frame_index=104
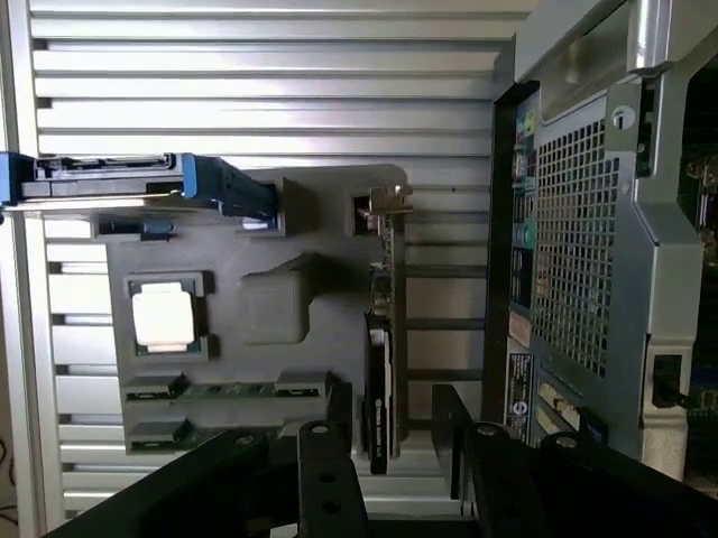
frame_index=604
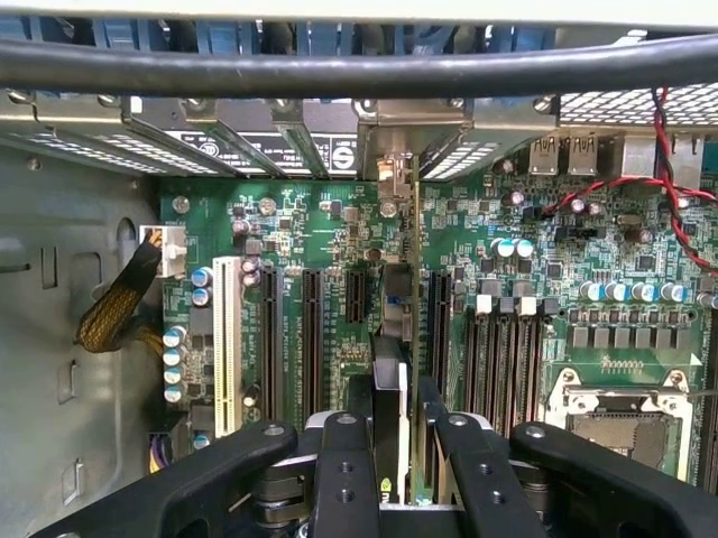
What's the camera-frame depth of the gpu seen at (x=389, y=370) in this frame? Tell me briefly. Depth: 13.8cm.
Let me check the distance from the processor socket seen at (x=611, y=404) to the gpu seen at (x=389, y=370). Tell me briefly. About 15.0cm apart.
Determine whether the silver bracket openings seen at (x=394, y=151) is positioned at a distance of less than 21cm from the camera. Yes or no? Yes
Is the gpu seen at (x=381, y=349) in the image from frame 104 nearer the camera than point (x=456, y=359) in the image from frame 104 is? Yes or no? Yes
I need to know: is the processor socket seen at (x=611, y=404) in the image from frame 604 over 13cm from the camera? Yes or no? Yes
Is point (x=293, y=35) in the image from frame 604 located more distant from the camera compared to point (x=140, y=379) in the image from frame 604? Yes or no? No
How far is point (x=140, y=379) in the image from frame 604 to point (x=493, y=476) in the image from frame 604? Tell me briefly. Around 18.4cm.
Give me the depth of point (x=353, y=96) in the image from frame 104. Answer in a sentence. The camera is 31.6cm from point (x=353, y=96) in the image from frame 104.
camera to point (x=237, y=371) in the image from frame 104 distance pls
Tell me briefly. Depth: 32.8cm.
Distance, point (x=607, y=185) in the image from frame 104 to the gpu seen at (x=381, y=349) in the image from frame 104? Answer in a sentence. The distance is about 13.7cm.
